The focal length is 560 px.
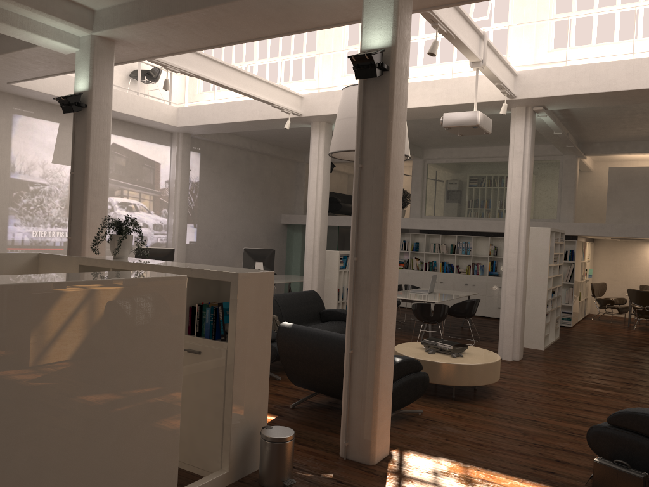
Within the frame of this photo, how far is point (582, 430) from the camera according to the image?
23.1 ft

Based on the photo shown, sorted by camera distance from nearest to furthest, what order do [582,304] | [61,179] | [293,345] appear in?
[293,345] < [61,179] < [582,304]

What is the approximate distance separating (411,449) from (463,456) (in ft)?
1.83

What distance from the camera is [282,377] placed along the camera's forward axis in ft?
29.3

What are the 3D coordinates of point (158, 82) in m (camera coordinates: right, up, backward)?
(-4.61, 4.47, -15.59)

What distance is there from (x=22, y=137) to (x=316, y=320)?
7.67 meters

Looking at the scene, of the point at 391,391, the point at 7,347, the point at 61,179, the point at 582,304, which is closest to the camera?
the point at 7,347

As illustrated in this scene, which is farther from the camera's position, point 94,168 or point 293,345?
point 94,168

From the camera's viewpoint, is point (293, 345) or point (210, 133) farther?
point (210, 133)

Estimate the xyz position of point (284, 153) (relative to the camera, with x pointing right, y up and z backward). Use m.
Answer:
(-1.45, 3.22, -20.19)

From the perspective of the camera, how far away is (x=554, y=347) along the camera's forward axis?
12.8m

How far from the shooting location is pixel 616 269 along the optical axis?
1933 centimetres

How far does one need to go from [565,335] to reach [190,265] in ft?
39.2

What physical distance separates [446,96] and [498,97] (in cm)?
103

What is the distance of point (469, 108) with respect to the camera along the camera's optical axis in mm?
11354

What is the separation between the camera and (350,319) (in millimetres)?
5785

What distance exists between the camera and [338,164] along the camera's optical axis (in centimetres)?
2350

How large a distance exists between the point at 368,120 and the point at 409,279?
13314 mm

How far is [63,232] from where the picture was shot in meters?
13.4

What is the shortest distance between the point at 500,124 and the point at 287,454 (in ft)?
37.9

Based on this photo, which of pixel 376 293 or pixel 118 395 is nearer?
pixel 118 395

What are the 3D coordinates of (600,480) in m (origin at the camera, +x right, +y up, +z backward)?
(2.55, -2.19, -5.19)

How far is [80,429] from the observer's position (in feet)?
12.3
